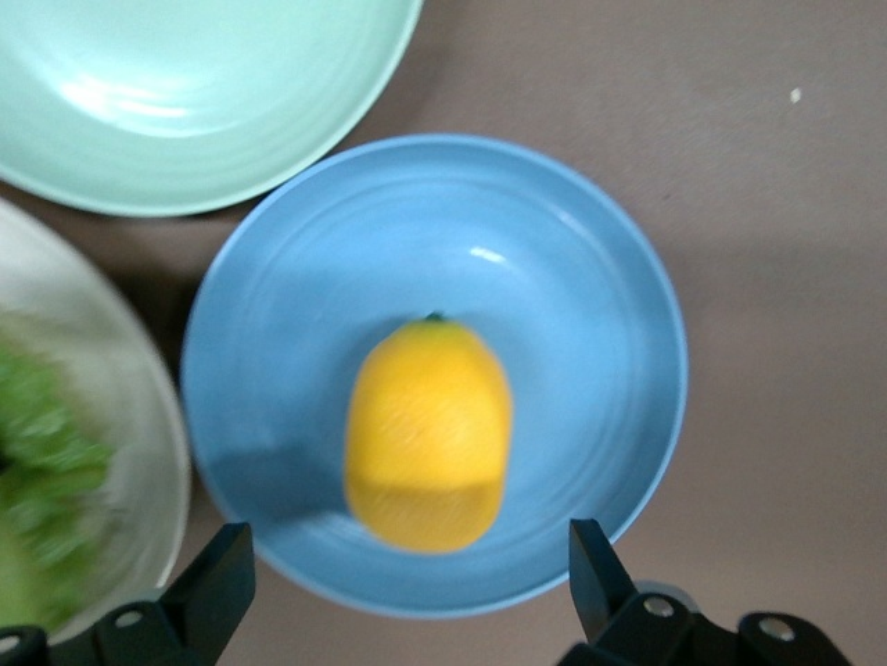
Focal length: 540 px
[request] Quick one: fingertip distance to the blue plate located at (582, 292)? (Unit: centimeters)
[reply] 11.9
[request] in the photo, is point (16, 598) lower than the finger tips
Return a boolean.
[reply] true
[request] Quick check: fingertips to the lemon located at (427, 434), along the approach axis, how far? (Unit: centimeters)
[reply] 1.6
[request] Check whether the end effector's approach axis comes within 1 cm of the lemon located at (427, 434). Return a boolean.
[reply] false
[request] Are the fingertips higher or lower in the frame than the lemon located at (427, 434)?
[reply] lower
